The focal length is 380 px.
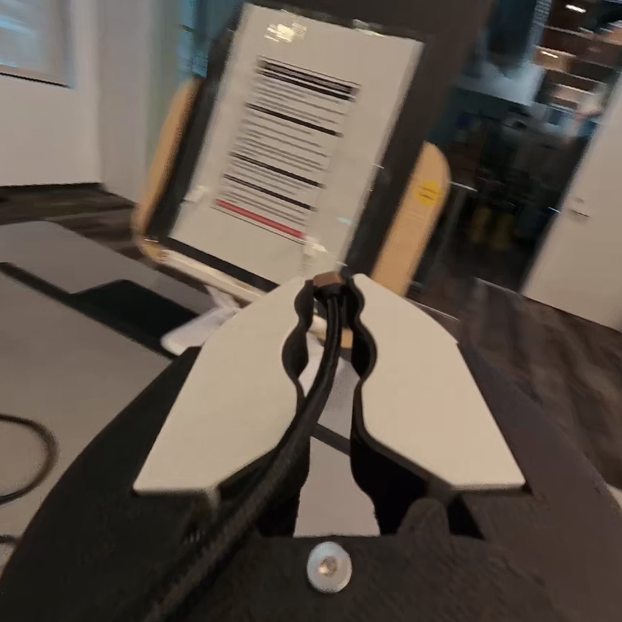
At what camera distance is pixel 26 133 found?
109.59 inches

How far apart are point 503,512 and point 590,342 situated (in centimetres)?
371.5

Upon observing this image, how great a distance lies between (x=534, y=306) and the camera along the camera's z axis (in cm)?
349.5

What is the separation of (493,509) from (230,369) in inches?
2.33

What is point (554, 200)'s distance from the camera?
3339mm

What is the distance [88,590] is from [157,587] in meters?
0.011

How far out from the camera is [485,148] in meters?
4.318

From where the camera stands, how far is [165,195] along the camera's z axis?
1.562 feet

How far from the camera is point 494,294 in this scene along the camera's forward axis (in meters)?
3.520

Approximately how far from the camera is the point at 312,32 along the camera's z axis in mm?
405

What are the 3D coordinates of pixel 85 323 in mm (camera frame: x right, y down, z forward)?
(-303, 16, 542)

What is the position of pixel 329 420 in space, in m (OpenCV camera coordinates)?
(0.026, 0.137, 0.485)

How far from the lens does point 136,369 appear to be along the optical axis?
1.597 ft

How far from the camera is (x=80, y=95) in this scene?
2989 mm

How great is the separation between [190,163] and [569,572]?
49.8 centimetres

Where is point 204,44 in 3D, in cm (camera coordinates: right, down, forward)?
(-107.1, -276.1, 394.2)

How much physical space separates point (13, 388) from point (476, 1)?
670 millimetres
